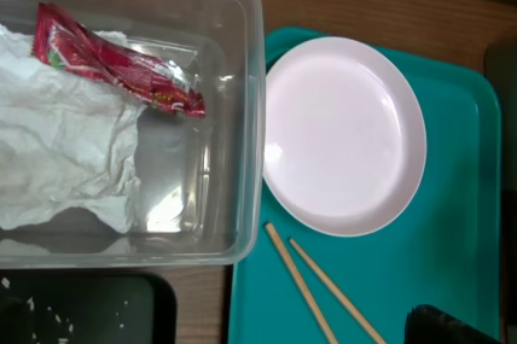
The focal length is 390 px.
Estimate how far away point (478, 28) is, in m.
0.46
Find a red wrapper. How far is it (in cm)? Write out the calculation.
Pixel: (69, 47)
Edges: (36, 27), (204, 111)
Size in pixels = sqrt((204 - 36)^2 + (111 - 27)^2) = 188 px
Physical size: about 13.2 cm
Depth = focal length * physical size / size in pixels = 390 * 13.2 / 188 = 27.4 cm
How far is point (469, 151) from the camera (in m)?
0.44
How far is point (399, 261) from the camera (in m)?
0.40
